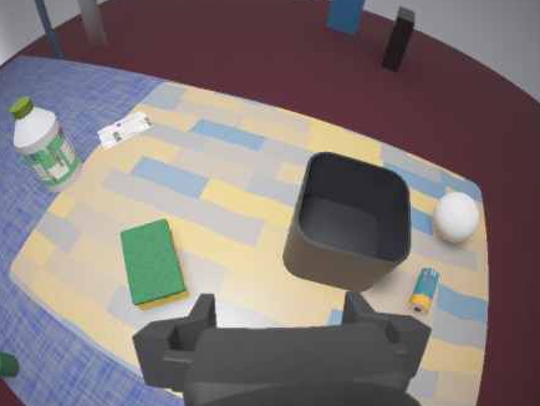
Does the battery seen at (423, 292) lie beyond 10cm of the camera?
yes
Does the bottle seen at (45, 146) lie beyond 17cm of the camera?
yes
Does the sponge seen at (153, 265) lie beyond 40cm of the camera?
no
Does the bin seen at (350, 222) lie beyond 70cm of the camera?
no
